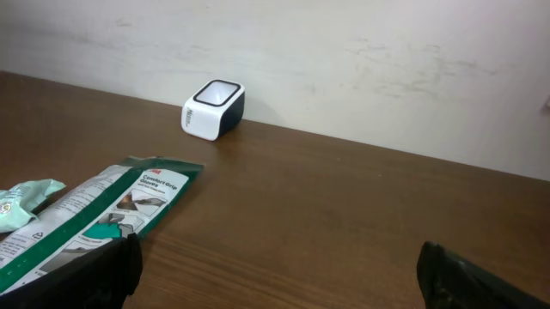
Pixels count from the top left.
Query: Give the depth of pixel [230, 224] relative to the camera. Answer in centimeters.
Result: 35.5 cm.
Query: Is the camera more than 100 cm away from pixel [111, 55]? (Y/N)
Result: N.
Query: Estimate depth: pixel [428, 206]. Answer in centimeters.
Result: 43.3 cm.
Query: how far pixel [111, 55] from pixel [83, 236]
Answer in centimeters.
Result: 55.1 cm.
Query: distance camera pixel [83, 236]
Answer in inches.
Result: 11.6 in.
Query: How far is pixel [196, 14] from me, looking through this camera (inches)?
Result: 23.4 in.
